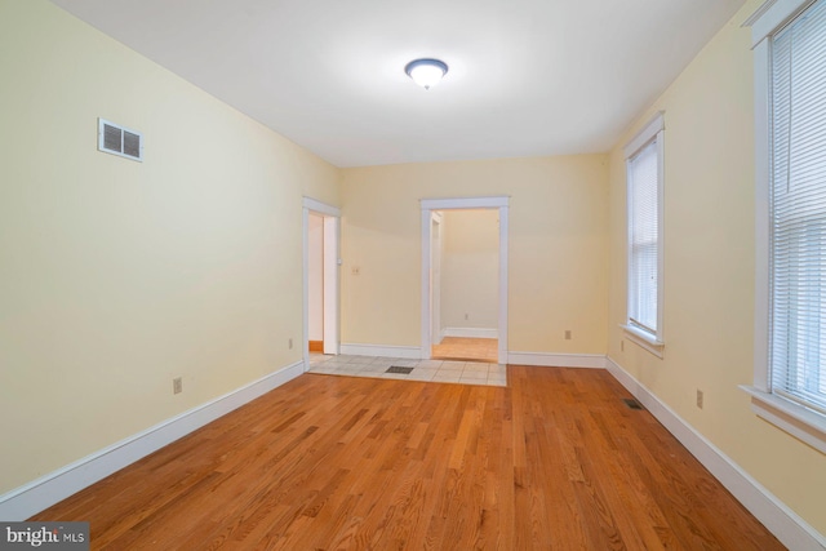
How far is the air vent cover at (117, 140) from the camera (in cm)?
233.2
